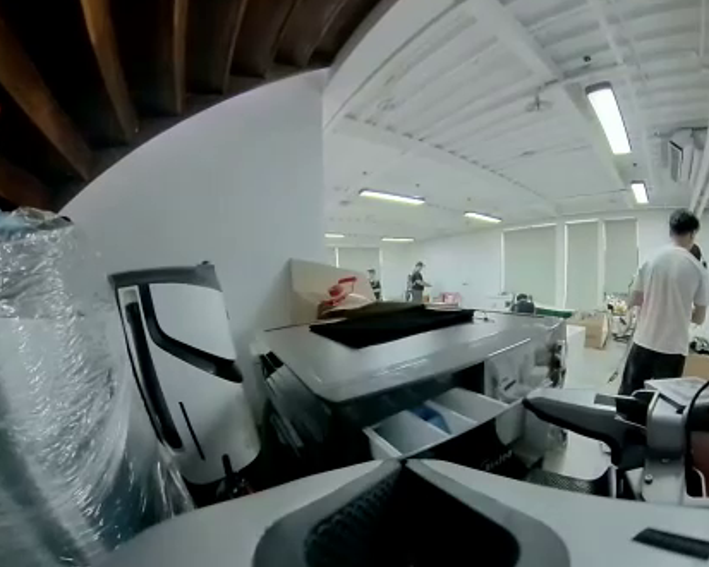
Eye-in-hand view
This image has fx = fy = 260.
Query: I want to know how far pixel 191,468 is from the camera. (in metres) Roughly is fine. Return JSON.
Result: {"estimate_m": 0.8}
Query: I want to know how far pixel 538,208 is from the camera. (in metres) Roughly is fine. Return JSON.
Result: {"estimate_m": 4.2}
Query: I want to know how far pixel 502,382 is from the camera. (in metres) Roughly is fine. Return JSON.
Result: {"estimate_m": 0.3}
